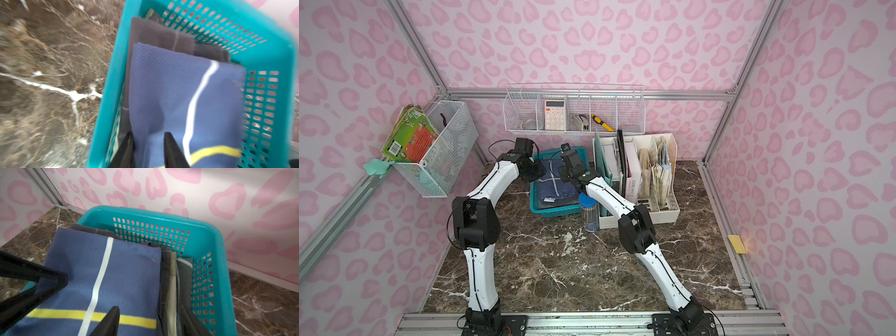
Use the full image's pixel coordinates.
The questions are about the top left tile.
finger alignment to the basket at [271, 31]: Right 6.3 in and up 2.7 in
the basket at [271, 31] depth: 5.9 in
